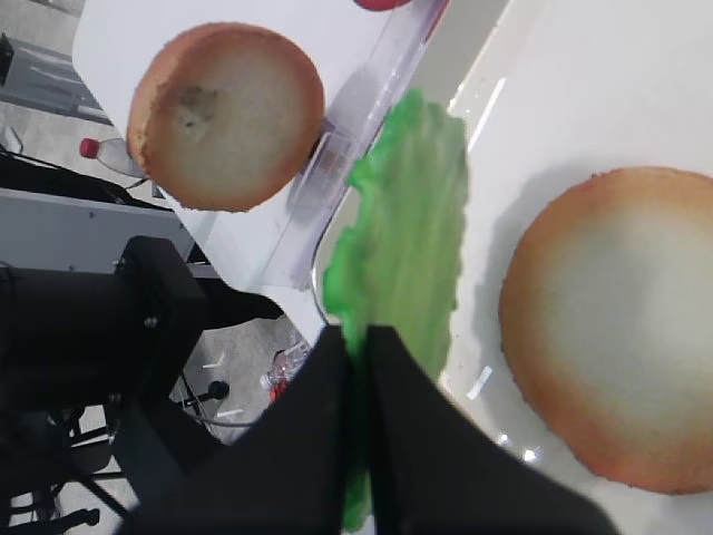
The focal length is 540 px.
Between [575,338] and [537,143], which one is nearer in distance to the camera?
[575,338]

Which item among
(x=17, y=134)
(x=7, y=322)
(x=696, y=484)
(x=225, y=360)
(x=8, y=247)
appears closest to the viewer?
(x=696, y=484)

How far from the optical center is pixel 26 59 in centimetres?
102.7

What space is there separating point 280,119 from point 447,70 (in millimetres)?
87

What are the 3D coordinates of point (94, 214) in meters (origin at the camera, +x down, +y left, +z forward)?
(-0.058, 0.425, 0.876)

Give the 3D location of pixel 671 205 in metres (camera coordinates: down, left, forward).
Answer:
(-0.013, -0.093, 0.165)

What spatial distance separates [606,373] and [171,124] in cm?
19.8

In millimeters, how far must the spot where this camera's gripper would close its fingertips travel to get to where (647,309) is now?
98

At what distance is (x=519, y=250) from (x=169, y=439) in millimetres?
317

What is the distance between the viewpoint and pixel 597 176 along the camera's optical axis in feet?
0.596

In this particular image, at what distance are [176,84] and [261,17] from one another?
14.9cm

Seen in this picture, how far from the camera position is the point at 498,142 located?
0.754 feet

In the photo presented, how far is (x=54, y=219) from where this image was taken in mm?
837

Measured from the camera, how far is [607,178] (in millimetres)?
179

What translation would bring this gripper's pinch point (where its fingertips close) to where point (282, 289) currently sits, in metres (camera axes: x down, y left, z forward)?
(-0.002, 0.045, 0.197)

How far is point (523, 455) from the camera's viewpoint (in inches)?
8.13

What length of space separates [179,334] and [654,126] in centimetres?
32.8

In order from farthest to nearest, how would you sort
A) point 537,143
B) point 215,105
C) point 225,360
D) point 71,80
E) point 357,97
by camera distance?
1. point 225,360
2. point 71,80
3. point 357,97
4. point 215,105
5. point 537,143

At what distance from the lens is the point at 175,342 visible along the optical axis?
39.8cm

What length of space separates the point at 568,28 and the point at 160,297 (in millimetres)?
310

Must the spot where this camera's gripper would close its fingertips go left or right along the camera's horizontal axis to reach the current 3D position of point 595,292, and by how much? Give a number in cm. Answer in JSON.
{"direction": "right", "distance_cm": 7.6}

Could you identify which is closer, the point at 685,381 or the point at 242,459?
the point at 242,459

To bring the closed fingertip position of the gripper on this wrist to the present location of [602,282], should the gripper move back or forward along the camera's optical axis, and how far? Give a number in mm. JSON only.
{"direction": "forward", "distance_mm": 53}

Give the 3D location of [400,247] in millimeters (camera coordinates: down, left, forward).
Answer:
(-1, -10, 133)

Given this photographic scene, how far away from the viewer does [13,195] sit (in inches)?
31.21

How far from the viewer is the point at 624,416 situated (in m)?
0.169

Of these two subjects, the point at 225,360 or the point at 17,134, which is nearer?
the point at 225,360
